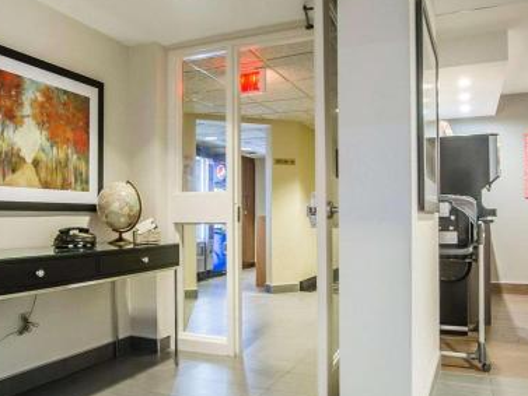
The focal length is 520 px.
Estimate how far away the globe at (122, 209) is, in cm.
323.6
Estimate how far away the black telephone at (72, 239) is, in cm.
285.9
